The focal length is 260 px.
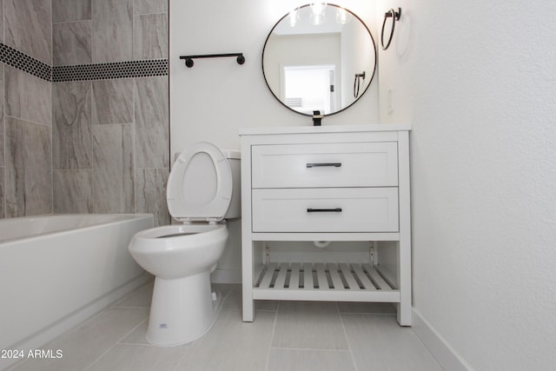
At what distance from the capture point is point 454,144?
0.86 m

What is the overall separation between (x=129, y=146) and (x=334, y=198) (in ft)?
5.04

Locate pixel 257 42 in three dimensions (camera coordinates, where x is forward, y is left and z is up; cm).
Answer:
(178, 14, 98)

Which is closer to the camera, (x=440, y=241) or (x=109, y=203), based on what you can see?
(x=440, y=241)

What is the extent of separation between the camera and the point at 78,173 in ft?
6.33

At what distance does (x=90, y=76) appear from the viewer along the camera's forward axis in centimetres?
191

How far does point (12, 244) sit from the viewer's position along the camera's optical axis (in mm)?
965

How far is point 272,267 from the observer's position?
5.38ft

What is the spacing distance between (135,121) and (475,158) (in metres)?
1.99

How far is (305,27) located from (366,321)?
1.78 m

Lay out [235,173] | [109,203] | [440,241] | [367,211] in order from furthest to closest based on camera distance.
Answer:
[109,203], [235,173], [367,211], [440,241]

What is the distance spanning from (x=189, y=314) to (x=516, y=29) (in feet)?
4.66

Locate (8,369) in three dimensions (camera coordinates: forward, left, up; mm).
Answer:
(938, 971, -663)

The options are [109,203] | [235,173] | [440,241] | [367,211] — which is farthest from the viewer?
[109,203]

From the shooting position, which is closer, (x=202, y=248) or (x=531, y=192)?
(x=531, y=192)

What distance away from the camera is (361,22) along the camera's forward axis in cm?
170

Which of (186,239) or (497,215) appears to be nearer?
(497,215)

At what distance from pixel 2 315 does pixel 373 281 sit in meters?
1.53

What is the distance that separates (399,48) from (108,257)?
1906mm

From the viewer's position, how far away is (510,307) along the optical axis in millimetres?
637

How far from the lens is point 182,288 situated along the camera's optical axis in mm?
1129

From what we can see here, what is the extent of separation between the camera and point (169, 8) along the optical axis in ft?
6.00

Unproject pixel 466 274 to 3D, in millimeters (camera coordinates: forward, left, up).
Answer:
(803, -583, -276)
